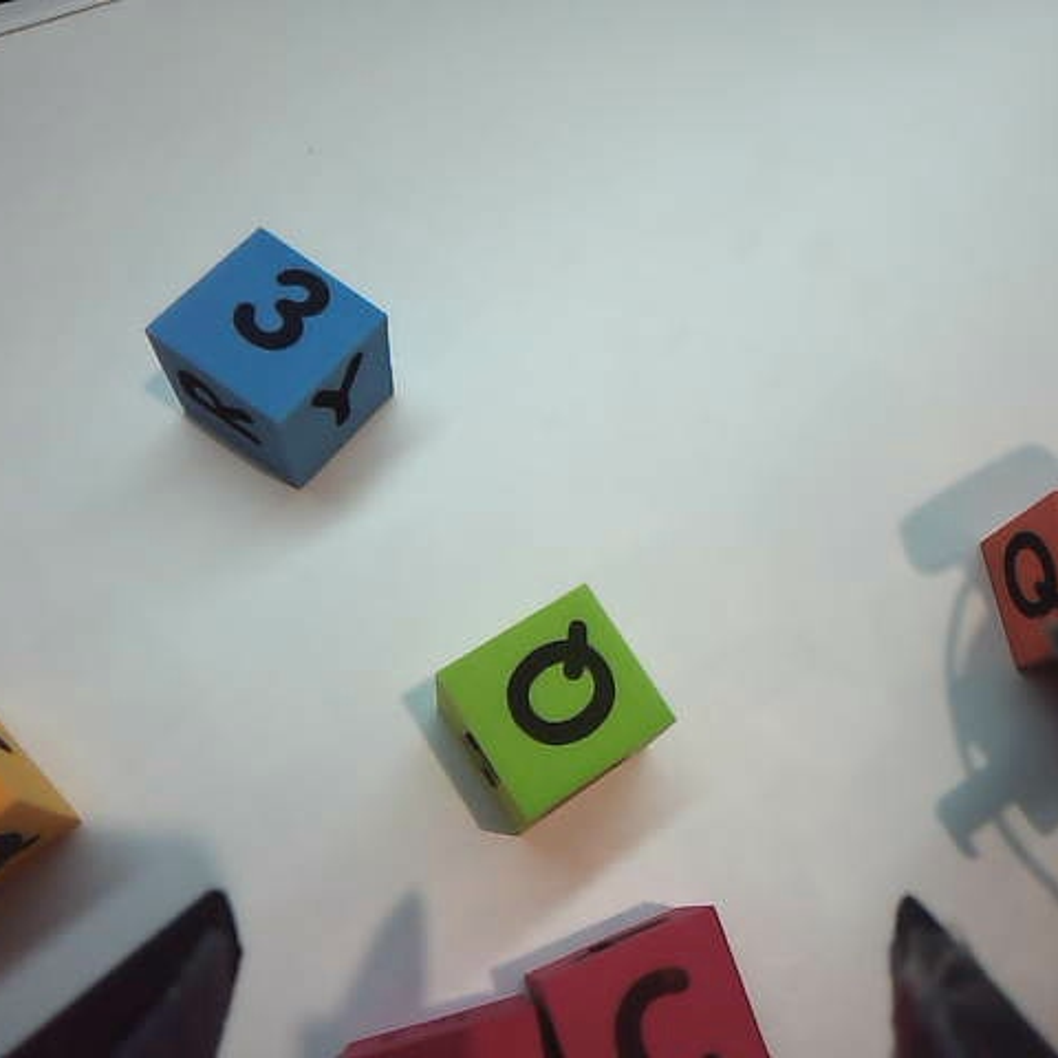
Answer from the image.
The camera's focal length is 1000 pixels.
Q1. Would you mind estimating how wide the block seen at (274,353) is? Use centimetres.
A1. In reality, the block seen at (274,353) is 6.7 centimeters wide.

